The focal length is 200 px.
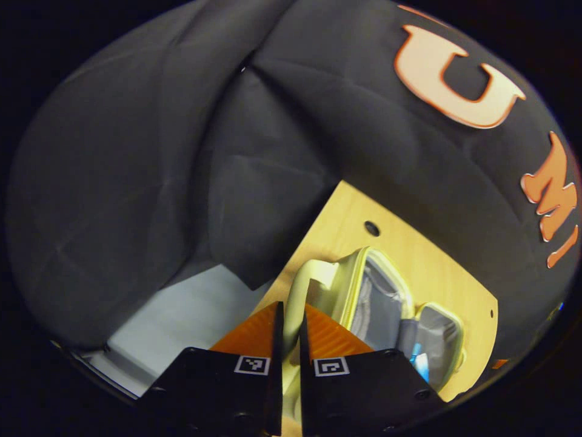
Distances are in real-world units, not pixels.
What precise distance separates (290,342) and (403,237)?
54.8 centimetres

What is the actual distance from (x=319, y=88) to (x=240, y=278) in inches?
39.05

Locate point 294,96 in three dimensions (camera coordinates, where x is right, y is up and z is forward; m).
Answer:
(0.010, 0.358, 0.411)

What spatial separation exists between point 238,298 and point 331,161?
87.9cm

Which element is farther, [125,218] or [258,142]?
[258,142]

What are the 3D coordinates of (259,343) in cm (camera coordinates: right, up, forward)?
(-1.6, -7.3, 8.0)

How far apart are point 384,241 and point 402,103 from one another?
40.6cm

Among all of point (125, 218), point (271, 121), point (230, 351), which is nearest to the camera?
point (230, 351)

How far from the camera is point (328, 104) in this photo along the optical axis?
0.398 meters

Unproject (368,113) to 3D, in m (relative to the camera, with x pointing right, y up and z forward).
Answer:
(0.186, 0.288, 0.378)

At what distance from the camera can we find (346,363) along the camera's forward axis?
6.0 centimetres

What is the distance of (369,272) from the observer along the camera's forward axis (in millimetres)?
273

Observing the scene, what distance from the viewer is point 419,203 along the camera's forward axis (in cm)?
48.7

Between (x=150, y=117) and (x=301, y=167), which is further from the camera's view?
(x=301, y=167)

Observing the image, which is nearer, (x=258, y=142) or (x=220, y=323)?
(x=258, y=142)

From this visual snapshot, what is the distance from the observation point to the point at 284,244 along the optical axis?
785mm

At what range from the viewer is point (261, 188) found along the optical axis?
63.1cm

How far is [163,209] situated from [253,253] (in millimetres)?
448

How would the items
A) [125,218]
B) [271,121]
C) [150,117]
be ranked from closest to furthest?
1. [150,117]
2. [125,218]
3. [271,121]

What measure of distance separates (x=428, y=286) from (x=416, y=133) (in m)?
0.458

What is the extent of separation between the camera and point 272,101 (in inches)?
17.37

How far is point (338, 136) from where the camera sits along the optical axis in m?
0.463

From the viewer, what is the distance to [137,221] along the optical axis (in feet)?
1.277
